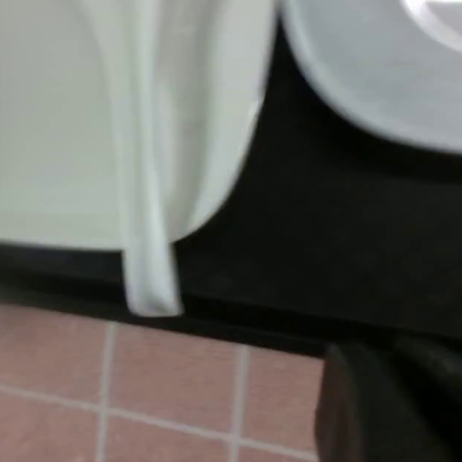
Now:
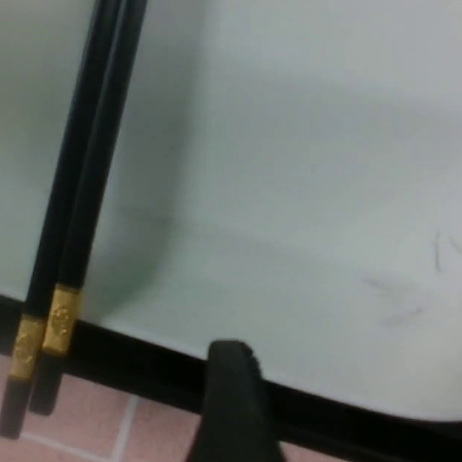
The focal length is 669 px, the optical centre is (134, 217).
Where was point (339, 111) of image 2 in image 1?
[82, 38]
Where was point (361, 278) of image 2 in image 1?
[124, 163]
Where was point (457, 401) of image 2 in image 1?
[185, 229]
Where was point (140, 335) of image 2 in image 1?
out of view
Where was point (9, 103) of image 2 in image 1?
out of view
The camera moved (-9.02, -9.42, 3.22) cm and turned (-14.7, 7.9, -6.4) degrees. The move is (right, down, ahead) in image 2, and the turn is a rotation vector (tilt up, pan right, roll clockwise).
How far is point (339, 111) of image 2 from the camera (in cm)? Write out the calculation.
Match in image 1: (82, 38)
Lens distortion: small
Corrected for the turn = (82, 38) rotated by (14.7, -7.9, 6.4) degrees = (10, -181)
Disparity in x = 10 - 339 = -329 px
Pixels from centre = 10 - 134 = -124 px
Depth = (focal length × move right - pixels from centre × move ahead) / disparity = (669 × (-9.02) - (-124) × 3.22) / (-329) = (-6034.38 - (-399.28)) / (-329) = -5635.1 / (-329) = 17.1 cm
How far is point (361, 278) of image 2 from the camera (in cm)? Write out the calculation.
Match in image 1: (124, 163)
Lens distortion: small
Corrected for the turn = (124, 163) rotated by (14.7, -7.9, 6.4) degrees = (44, -25)
Disparity in x = 44 - 361 = -317 px
Pixels from centre = 44 - 134 = -90 px
Depth = (focal length × move right - pixels from centre × move ahead) / disparity = (669 × (-9.02) - (-90) × 3.22) / (-317) = (-6034.38 - (-289.8)) / (-317) = -5744.58 / (-317) = 18.1 cm
